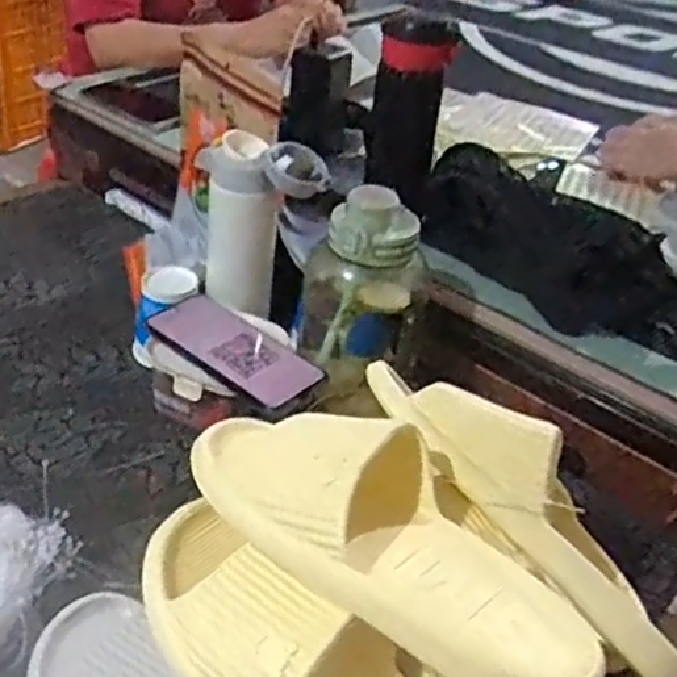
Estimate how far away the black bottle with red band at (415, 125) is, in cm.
82.5
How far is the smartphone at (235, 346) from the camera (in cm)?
73.3
